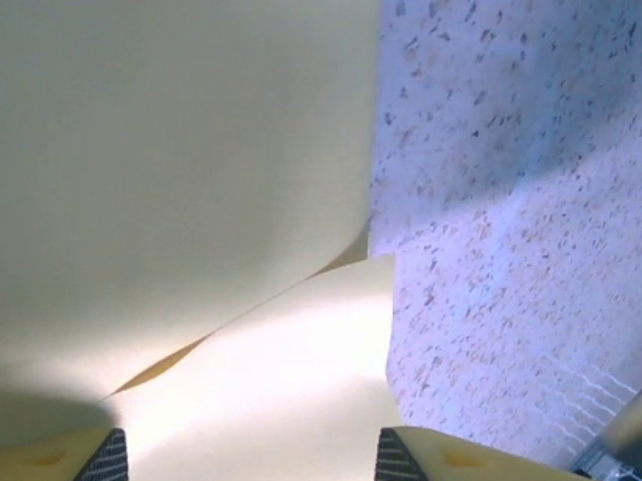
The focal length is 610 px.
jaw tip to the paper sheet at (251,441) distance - 23 millimetres.
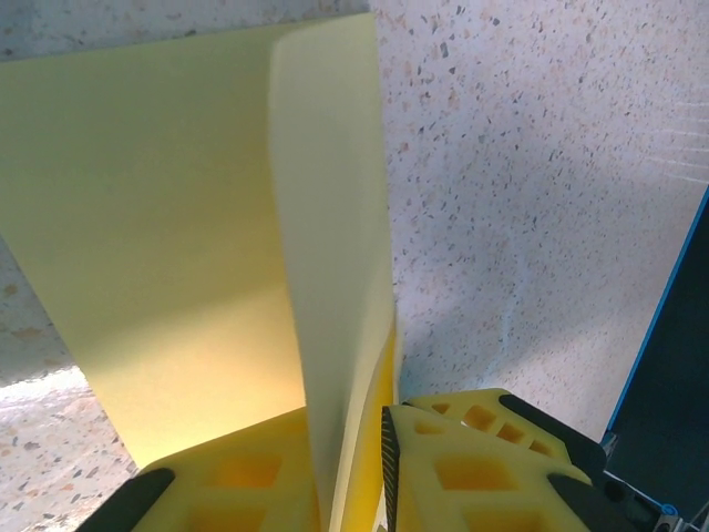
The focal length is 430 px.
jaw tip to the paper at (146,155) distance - 72 millimetres.
